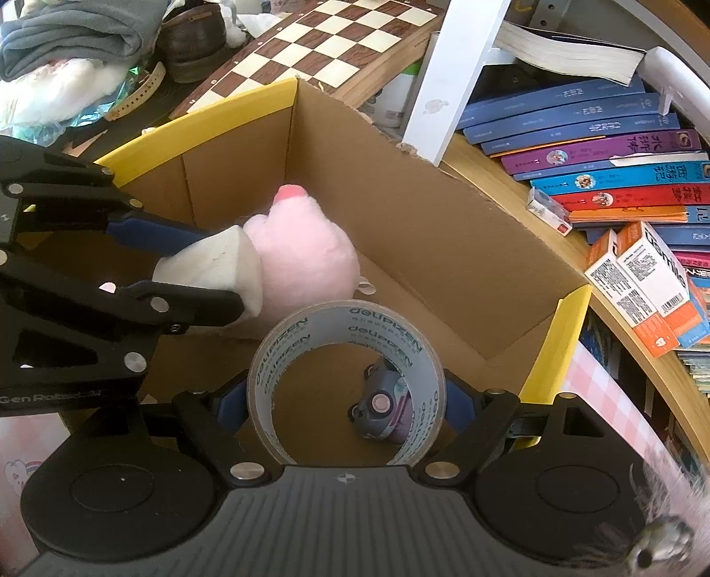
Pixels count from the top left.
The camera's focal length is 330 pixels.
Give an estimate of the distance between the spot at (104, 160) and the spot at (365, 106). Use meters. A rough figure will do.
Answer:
Just about 0.32 meters.
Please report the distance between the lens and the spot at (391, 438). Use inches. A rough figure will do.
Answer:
Roughly 7 inches from the viewpoint.
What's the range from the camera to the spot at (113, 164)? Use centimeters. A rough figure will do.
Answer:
14 centimeters or so.
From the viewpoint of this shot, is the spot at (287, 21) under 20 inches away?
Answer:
Yes.
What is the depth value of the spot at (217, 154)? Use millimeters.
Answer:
Maybe 197 millimeters.
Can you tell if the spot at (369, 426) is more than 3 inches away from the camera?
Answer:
Yes.
